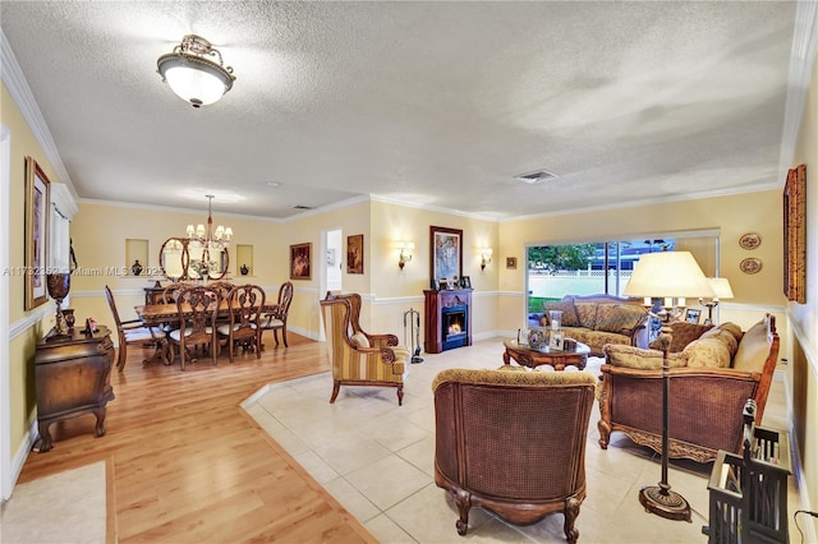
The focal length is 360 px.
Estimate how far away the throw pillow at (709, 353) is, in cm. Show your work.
Edges: (682, 353), (730, 353)
Actual size ~ 33.4 cm
Size in the image = 730 - 682 = 48 px
Distance = focal length * actual size / size in the image = 360 * 33.4 / 48 = 250.5 cm
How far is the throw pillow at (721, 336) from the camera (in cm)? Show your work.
Edges: (704, 332), (736, 353)
Actual size ~ 30.5 cm
Size in the image = sqrt((736 - 704)**2 + (353 - 332)**2) = 38 px
Distance = focal length * actual size / size in the image = 360 * 30.5 / 38 = 288.9 cm
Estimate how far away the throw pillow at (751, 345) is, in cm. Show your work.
Edges: (763, 319), (745, 371)
Actual size ~ 39.0 cm
Size in the image = sqrt((763 - 745)**2 + (371 - 319)**2) = 55 px
Distance = focal length * actual size / size in the image = 360 * 39.0 / 55 = 255.3 cm
